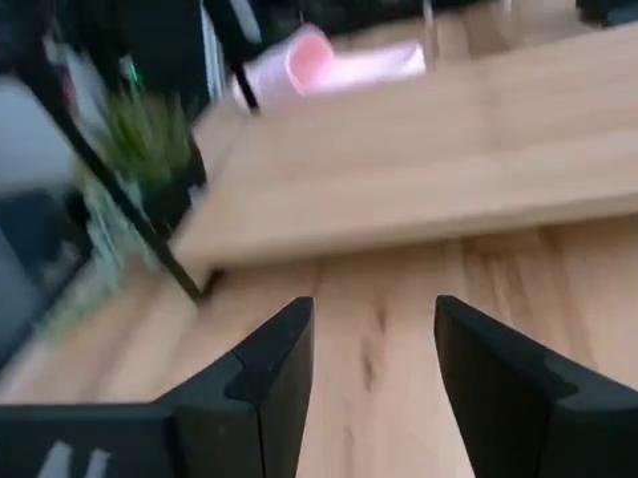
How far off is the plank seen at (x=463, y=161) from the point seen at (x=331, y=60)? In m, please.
0.297 meters

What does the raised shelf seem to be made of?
Light-coloured wood

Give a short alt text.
Robot gripper facing a wooden shelf

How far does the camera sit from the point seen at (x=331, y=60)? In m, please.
0.496 meters

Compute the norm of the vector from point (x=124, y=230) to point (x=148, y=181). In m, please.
0.041 meters

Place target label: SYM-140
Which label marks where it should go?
It should go at the label SYM-140.

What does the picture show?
A blurry view past two black gripper fingers shows a raised wooden shelf over a wooden surface, with a pink rolled item on the shelf and a green plant to the left.

